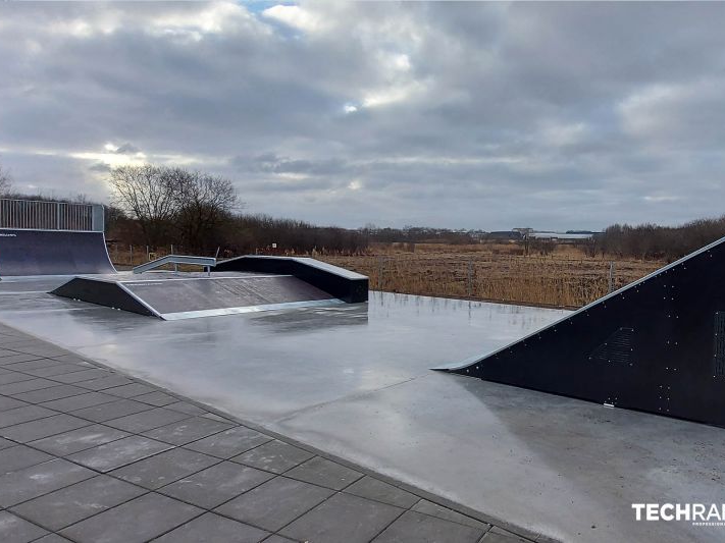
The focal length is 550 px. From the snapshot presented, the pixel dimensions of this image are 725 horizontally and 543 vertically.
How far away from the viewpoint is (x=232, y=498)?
3.20 meters

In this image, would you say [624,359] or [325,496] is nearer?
[325,496]

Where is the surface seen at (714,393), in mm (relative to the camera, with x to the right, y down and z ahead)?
(2978, 1035, 4536)

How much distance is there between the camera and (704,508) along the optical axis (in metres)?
3.15

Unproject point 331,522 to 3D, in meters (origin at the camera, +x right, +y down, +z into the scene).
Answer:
(-0.16, 1.34, 2.92)

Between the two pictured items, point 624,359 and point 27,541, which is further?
point 624,359

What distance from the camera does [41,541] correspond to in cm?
273

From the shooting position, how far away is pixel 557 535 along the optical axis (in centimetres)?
284

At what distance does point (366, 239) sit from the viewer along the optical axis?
178ft

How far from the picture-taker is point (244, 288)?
42.3 ft

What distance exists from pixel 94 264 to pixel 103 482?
19.9m

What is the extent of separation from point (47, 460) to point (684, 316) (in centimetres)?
506

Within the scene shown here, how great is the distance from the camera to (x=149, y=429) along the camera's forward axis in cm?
436

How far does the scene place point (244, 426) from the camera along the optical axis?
4.46m

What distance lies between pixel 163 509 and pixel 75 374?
3642 millimetres

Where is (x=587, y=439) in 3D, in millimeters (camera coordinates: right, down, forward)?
(1778, 1326, 4254)

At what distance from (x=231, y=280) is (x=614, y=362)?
32.5 ft

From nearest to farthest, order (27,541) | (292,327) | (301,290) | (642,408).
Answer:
(27,541), (642,408), (292,327), (301,290)

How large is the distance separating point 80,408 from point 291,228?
4337cm

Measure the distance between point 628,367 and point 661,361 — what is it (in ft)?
0.99

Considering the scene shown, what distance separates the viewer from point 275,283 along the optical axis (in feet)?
44.8

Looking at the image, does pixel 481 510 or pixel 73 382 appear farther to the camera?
pixel 73 382

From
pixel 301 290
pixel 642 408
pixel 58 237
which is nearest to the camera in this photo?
pixel 642 408
